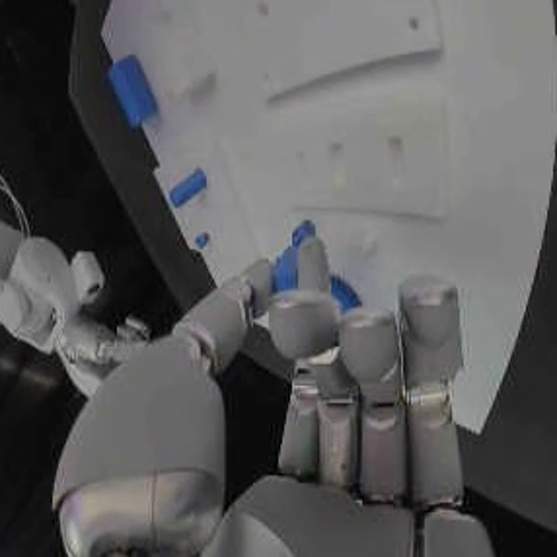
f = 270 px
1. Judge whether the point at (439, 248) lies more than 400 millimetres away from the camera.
no
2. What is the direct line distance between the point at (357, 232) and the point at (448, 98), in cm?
9.4 centimetres
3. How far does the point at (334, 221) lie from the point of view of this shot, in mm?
191 millimetres
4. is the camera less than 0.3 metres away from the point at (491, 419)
yes
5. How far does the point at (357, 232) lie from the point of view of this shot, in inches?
7.2 inches
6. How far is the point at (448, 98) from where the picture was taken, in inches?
4.1 inches
